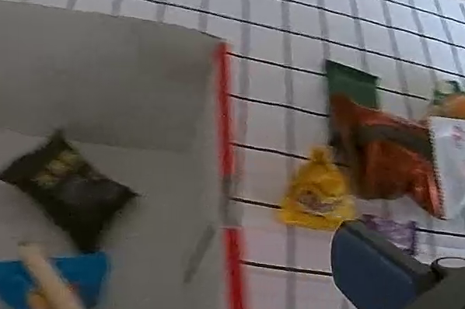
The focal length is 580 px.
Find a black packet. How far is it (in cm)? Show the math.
Pixel: (70, 189)
Edges: (25, 153), (112, 225)
Apparent span = sqrt((112 - 25)**2 + (225 - 153)**2) = 113 px
Real span ~ 6.6 cm
Depth = focal length * real span / apparent span = 580 * 6.6 / 113 = 33.9 cm
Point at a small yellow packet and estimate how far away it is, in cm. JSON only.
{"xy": [319, 193], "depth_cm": 36.0}
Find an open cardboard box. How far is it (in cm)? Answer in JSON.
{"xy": [15, 45], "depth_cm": 33.4}
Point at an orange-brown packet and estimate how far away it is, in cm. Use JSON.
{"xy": [389, 154], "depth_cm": 37.2}
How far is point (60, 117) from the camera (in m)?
0.37
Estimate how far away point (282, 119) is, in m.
0.44
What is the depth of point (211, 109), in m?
0.32
